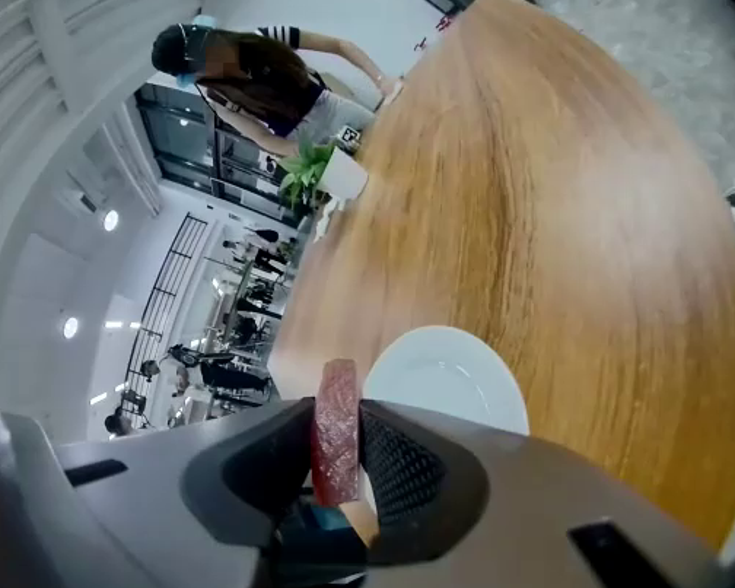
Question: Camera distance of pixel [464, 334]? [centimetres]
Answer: 14.7 cm.

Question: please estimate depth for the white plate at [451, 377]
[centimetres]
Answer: 14.7 cm.

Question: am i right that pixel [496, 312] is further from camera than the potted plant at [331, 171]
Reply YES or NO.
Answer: NO.

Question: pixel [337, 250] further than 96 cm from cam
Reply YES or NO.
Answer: NO.

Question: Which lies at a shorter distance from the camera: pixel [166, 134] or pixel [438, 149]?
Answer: Pixel [438, 149].

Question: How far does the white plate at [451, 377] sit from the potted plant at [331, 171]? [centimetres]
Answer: 46.8 cm.

